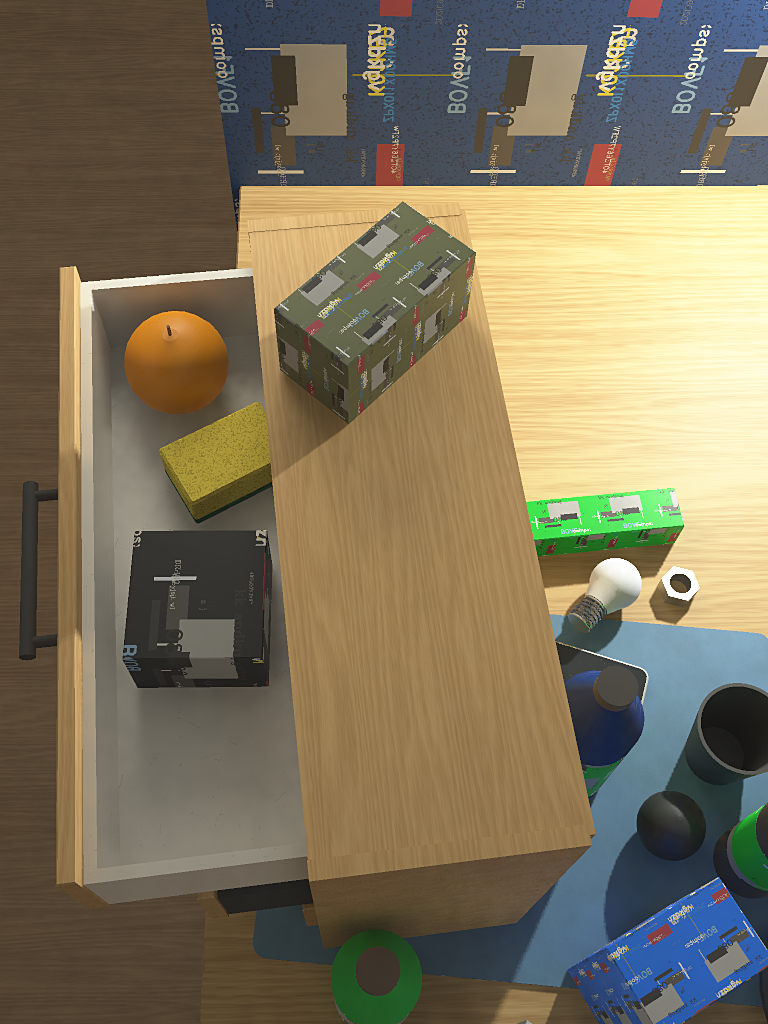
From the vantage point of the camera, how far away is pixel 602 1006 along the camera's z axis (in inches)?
33.90

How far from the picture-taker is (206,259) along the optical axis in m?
2.419

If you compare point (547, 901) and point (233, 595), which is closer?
point (233, 595)

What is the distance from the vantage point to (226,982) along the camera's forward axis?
90.9cm

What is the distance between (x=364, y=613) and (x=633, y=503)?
463 millimetres

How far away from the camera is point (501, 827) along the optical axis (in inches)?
25.13

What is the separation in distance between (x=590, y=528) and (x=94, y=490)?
0.494m

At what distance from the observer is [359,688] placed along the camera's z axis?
0.674 metres

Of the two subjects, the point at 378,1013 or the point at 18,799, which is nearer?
the point at 378,1013

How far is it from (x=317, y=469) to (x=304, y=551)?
61 millimetres

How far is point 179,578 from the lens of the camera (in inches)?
29.69

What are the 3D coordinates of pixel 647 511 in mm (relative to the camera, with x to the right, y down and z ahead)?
(253, 0, 1074)

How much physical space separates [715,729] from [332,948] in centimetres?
38.9

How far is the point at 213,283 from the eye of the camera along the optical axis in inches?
33.74

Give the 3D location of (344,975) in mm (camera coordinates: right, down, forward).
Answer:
(-27, 322, 775)

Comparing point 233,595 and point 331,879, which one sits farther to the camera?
point 233,595

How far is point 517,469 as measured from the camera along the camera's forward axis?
0.747m
